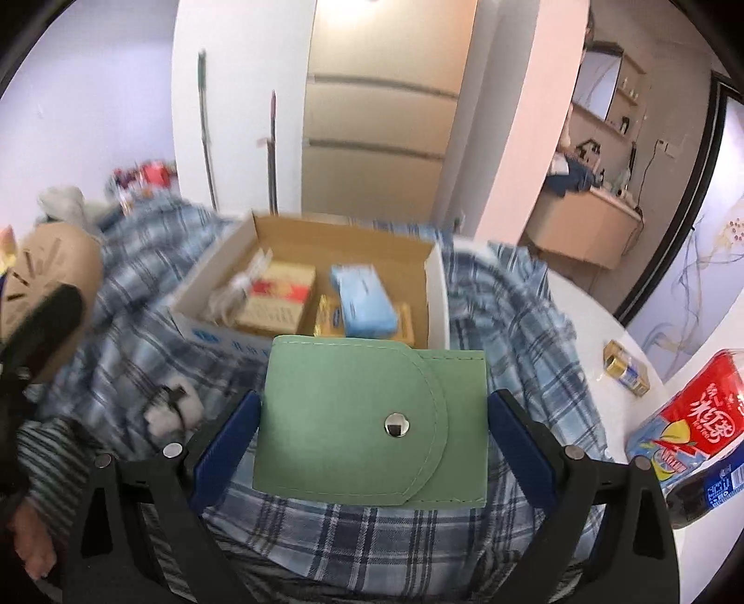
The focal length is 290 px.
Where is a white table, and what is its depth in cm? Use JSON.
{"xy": [600, 325], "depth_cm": 34.8}
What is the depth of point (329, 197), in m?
1.03
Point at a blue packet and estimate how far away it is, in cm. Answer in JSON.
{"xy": [365, 300], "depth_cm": 22.9}
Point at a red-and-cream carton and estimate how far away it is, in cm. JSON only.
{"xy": [279, 298], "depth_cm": 25.5}
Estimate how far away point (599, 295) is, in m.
1.57
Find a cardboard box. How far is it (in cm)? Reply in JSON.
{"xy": [219, 274], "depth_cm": 28.0}
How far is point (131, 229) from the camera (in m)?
0.29
